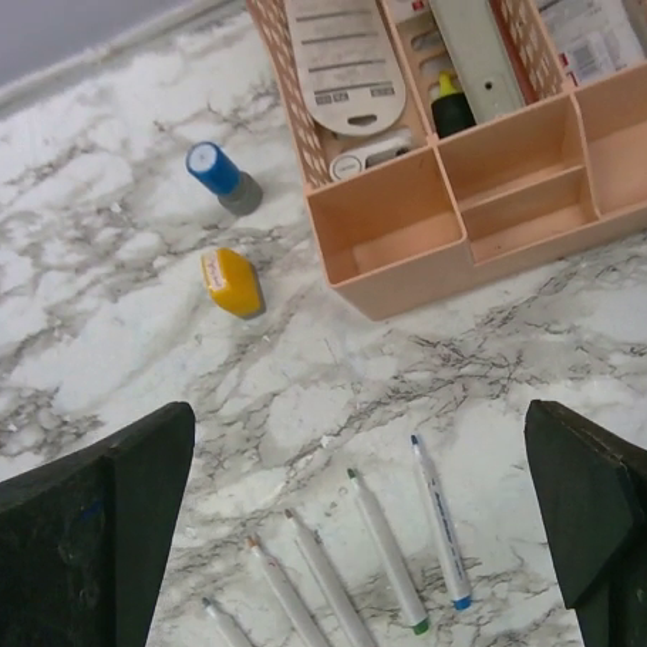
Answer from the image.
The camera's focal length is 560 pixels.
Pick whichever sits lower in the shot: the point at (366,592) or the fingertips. the point at (366,592)
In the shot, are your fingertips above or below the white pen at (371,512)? above
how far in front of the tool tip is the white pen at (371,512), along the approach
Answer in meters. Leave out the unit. 0.069
